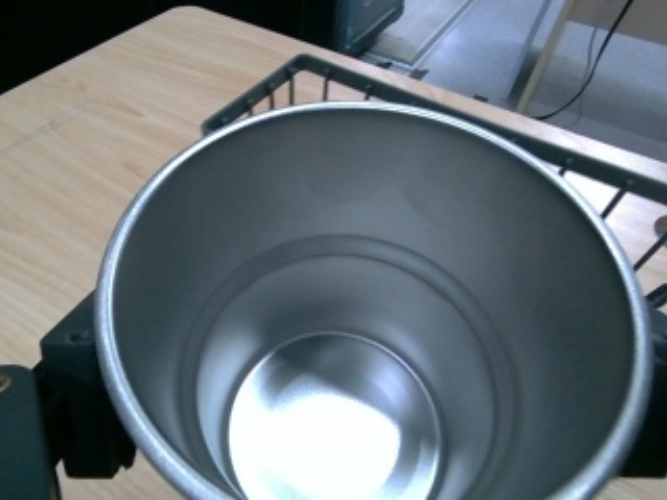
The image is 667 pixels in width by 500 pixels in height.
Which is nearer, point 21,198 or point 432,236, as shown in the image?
point 432,236

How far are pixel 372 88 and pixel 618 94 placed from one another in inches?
76.16

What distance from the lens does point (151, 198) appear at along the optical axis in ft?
0.211

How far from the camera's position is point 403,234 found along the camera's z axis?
91 millimetres

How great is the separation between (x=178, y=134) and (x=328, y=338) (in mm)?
309

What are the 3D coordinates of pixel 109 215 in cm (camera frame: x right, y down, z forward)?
(-15.7, -2.4, 30.9)

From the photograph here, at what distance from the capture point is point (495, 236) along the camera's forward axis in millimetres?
80

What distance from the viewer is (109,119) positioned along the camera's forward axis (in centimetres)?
37.7

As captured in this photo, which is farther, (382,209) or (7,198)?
(7,198)

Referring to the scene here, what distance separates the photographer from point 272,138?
3.03 inches

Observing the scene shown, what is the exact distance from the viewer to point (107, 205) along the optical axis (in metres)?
0.315

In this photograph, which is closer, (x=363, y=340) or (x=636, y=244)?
(x=363, y=340)

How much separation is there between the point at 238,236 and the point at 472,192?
0.139 feet

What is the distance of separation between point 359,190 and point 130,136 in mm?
338

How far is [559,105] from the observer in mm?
1696

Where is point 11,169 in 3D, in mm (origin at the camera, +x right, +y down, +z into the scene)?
(-246, -61, 330)

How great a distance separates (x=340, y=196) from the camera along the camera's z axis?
0.287 ft
